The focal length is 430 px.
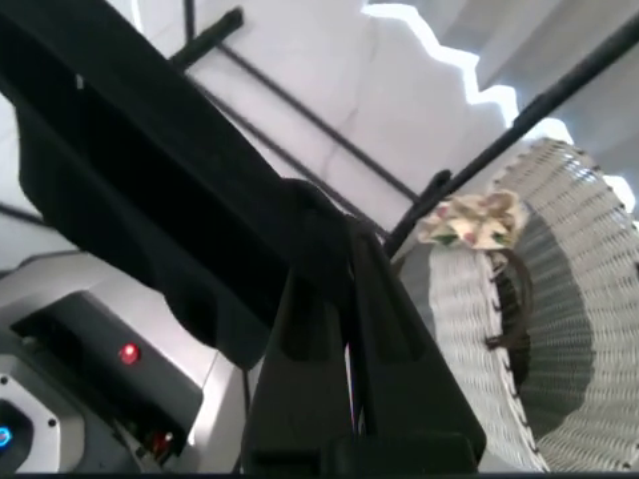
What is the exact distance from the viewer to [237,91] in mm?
1126

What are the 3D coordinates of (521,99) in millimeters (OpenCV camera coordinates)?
(601, -420, 1320)

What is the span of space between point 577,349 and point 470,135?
68.9 centimetres

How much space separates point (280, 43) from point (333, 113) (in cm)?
26.0

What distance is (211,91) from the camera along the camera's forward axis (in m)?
1.105

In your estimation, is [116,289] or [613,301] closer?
[116,289]

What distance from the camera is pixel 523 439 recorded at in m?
0.553

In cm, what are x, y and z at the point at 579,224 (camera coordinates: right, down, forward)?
(46.2, -2.7, 79.0)

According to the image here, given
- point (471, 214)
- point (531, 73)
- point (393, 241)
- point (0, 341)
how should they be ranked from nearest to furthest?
point (0, 341), point (471, 214), point (393, 241), point (531, 73)

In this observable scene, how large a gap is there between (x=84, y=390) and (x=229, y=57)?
3.113ft

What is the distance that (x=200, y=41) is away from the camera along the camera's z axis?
1110mm

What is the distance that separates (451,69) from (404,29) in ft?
0.631

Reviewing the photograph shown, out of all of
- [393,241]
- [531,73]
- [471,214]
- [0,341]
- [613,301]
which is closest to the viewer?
[0,341]

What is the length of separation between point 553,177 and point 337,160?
1.692 feet

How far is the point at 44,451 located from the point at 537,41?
135.2 centimetres

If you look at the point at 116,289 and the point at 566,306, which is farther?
the point at 566,306

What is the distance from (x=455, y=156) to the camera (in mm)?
1241

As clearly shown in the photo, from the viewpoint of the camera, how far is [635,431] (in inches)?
23.92

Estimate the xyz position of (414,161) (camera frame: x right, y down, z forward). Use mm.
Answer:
(258, -213, 1200)

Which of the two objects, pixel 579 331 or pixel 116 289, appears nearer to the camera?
pixel 116 289

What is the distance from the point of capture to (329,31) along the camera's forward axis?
1.272m

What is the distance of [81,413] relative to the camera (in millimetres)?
409

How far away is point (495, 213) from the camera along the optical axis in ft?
1.783
